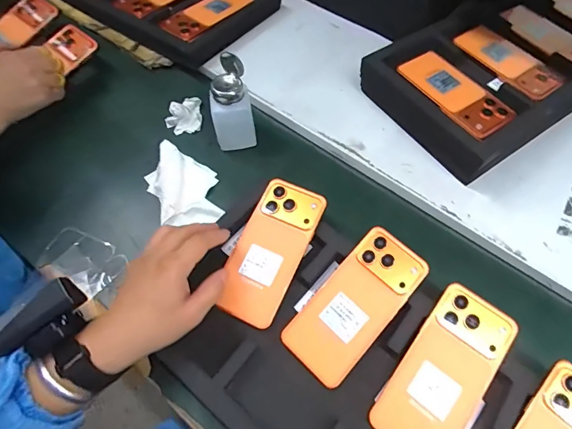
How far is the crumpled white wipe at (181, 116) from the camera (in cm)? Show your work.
Edges: (187, 97), (187, 133)
Actual size parallel to the image plane ≈ 5.2 cm
Size in pixels = 133 - 97 = 36 px
Focal length ≈ 390 px
Distance = focal length · actual size / size in pixels = 390 · 5.2 / 36 = 56.3 cm
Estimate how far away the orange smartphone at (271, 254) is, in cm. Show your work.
Edges: (300, 187), (237, 317)
Actual size parallel to the image plane ≈ 16.4 cm
Size in pixels = √((300 - 237)² + (317 - 187)²) = 144 px
Distance = focal length · actual size / size in pixels = 390 · 16.4 / 144 = 44.4 cm
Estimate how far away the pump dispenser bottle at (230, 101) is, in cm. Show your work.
Edges: (221, 53), (239, 150)
Actual size parallel to the image plane ≈ 12.8 cm
Size in pixels = √((239 - 221)² + (150 - 53)²) = 99 px
Distance = focal length · actual size / size in pixels = 390 · 12.8 / 99 = 50.4 cm
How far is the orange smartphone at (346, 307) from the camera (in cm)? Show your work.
Edges: (403, 243), (304, 365)
Actual size parallel to the image plane ≈ 16.6 cm
Size in pixels = √((403 - 304)² + (365 - 243)²) = 157 px
Distance = focal length · actual size / size in pixels = 390 · 16.6 / 157 = 41.2 cm
